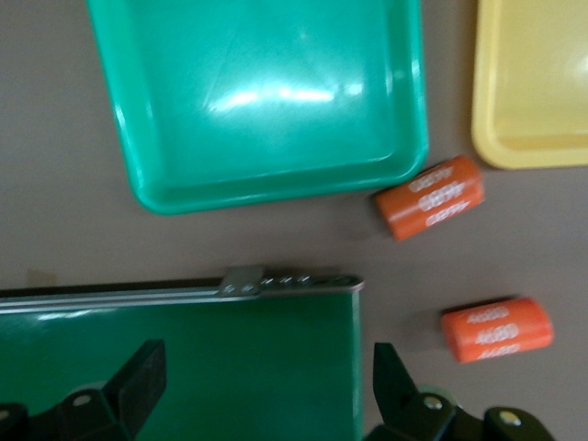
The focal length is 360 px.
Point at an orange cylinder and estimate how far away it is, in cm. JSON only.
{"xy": [503, 328], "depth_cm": 31.7}
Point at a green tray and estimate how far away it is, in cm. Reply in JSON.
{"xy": [248, 101], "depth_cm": 30.7}
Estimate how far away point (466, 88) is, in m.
0.304
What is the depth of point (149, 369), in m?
0.134
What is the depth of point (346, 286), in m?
0.278
